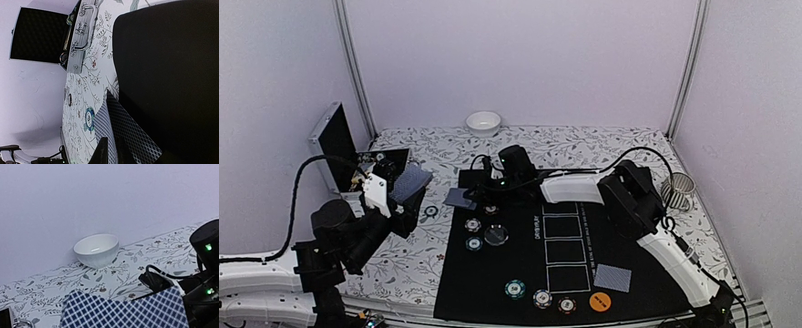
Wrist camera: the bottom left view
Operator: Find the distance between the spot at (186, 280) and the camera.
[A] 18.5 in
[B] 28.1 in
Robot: [A] 18.5 in
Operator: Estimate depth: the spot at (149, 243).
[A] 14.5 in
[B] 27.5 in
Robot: [B] 27.5 in
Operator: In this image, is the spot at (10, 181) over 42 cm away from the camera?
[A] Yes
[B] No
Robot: [A] Yes
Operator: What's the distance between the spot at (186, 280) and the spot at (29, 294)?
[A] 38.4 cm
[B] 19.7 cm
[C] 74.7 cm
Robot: [A] 38.4 cm
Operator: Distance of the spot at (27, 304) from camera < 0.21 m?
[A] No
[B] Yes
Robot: [A] No
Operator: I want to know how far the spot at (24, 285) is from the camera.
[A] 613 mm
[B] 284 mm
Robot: [A] 613 mm
